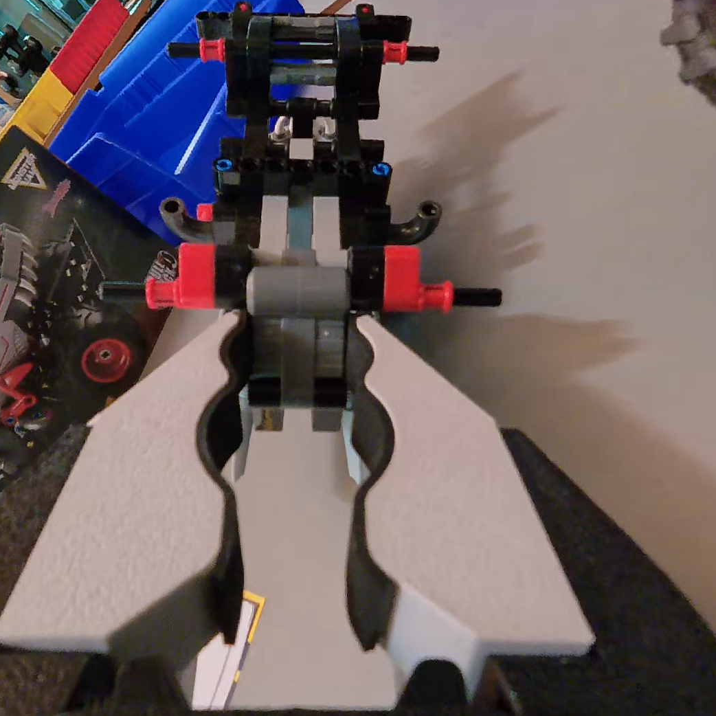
Q1. Need to know if the spot at (x=511, y=130) is further from the camera than the spot at (x=310, y=507).
A1. Yes

Q2. So how far away from us is the spot at (x=338, y=88) in this picture?
A2. Somewhere near 20.4 centimetres.

Q3. What depth would a depth sensor at the camera report for the spot at (x=394, y=492)?
A3. It's roughly 8.3 centimetres from the lens.

Q4. Where along the depth axis is the spot at (x=482, y=606), counting from the camera?
A4. The depth is 6.9 centimetres.

Q5. Estimate depth: the spot at (x=264, y=570).
A5. That's 19.6 centimetres.

Q6. What depth does the camera see the spot at (x=303, y=374) at?
A6. I'd say 13.1 centimetres.

